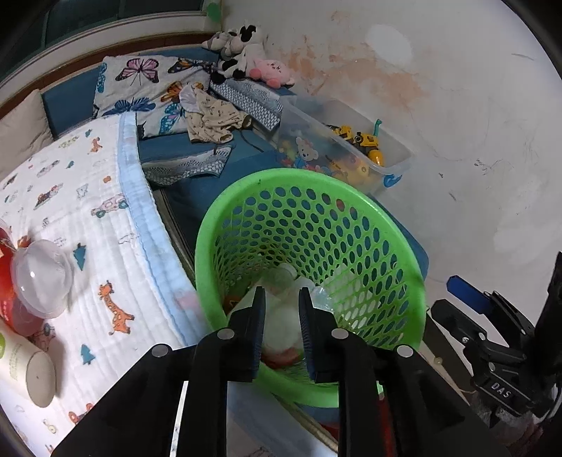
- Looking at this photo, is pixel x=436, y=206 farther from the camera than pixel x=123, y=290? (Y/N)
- Y
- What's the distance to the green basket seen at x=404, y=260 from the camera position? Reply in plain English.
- The estimated depth of the green basket seen at x=404, y=260 from the camera is 26.0 cm.
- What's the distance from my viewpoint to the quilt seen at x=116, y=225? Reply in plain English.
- Along the camera's viewing axis, the quilt seen at x=116, y=225 is 17.7 cm out.
